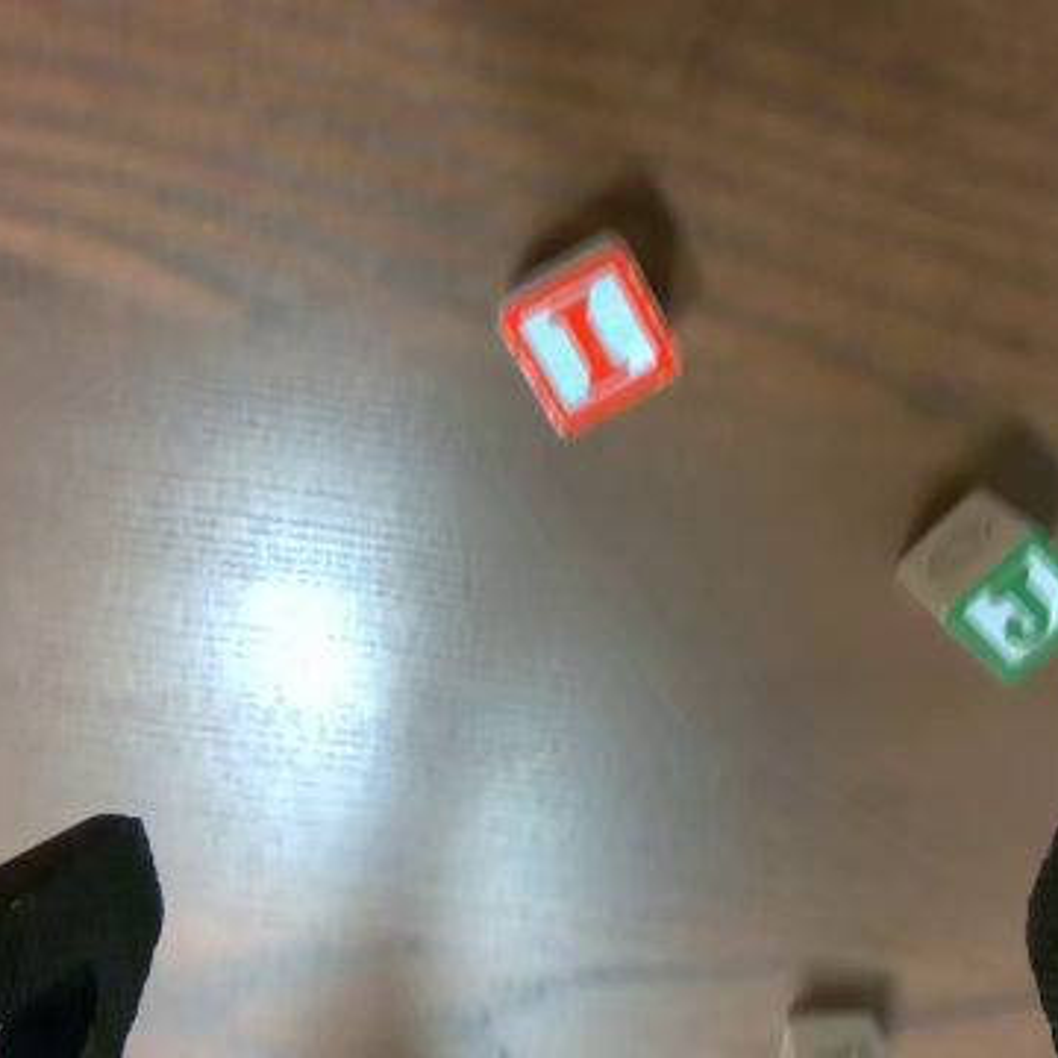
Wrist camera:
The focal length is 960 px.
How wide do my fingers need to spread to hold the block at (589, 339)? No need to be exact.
About 30 millimeters

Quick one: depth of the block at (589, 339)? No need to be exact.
About 199 millimeters

